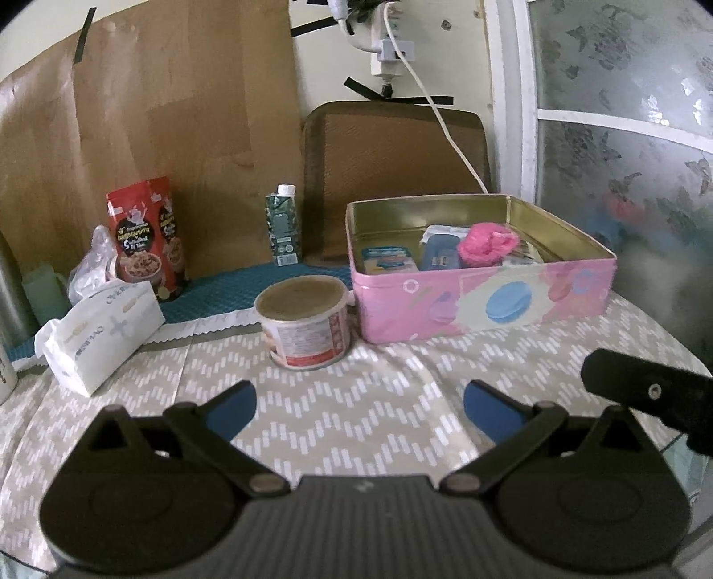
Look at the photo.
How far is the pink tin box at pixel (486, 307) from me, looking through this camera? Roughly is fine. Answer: 11 inches.
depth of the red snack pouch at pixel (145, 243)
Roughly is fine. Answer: 15 inches.
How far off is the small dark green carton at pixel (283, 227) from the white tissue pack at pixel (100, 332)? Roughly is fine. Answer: 12 inches.
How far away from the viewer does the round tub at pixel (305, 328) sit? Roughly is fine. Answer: 10 inches.
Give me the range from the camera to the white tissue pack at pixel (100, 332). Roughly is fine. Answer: 10 inches.
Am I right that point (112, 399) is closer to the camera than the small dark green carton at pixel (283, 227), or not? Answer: Yes.
